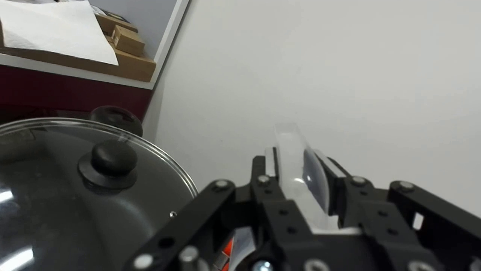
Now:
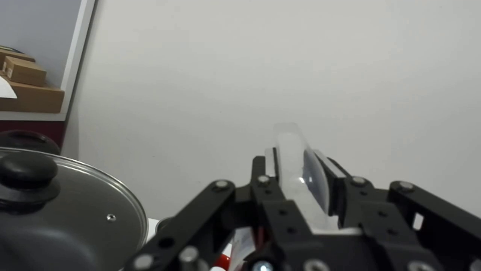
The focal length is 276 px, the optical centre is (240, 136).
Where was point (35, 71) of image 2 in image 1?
[136, 42]
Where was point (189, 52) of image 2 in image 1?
[275, 45]
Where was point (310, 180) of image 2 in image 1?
moved
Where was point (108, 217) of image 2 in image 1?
[170, 213]
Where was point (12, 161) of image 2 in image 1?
[104, 149]
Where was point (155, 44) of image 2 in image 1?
[243, 32]
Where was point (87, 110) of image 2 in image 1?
[171, 84]
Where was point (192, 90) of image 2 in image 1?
[270, 85]
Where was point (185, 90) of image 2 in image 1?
[263, 84]
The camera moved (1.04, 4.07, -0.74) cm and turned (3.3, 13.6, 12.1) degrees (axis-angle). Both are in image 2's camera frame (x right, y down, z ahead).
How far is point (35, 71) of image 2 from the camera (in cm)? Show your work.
Match in image 1: (136, 42)
Lens distortion: small
Corrected for the turn = (136, 42) rotated by (-3.3, -13.6, -12.1) degrees = (36, 82)
Shift in y = 82 - 71 = 11 px
Pixels from centre = 82 - 136 = -54 px
Depth = (focal length × move down - pixels from centre × move ahead) / shift = (276 × 4.07 - (-54) × (-0.74)) / 11 = (1123.32 - 39.96) / 11 = 1083.36 / 11 = 98.5 cm
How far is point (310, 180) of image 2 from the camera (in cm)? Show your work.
Match in image 1: it moved, so can't triangulate
Estimated depth ≈ 15.6 cm
